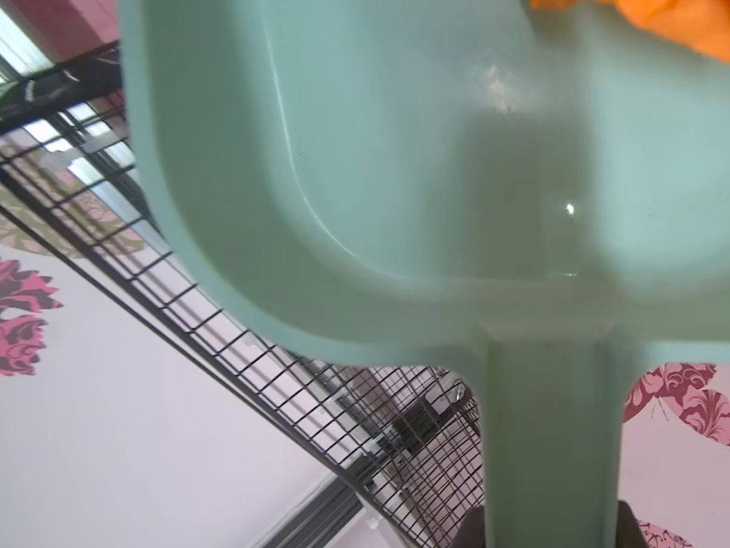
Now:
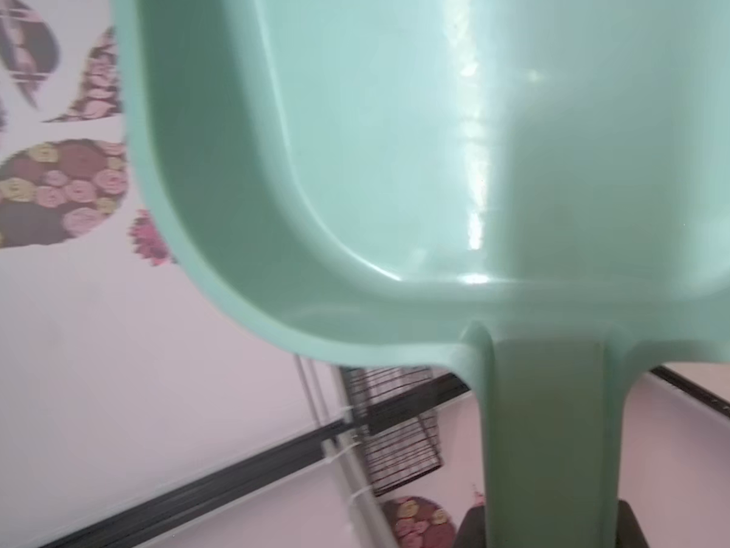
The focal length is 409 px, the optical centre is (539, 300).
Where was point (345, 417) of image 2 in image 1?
[372, 450]
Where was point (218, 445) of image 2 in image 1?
[213, 544]
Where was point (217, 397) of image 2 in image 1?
[177, 497]
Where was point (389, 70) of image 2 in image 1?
out of view
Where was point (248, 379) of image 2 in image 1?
[211, 458]
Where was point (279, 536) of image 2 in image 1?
out of view
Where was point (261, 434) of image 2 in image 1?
[266, 506]
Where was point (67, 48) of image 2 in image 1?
out of view
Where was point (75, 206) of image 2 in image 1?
out of view
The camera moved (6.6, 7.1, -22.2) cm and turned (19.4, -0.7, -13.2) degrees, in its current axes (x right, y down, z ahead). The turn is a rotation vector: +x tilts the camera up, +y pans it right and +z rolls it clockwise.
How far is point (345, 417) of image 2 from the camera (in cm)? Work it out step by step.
Match in image 1: (372, 450)
Lens distortion: small, but non-square pixels can throw off triangulation
Depth ≈ 57.3 cm
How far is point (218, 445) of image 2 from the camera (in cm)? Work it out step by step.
Match in image 1: (213, 544)
Lens distortion: small, but non-square pixels can throw off triangulation
Depth ≈ 51.4 cm
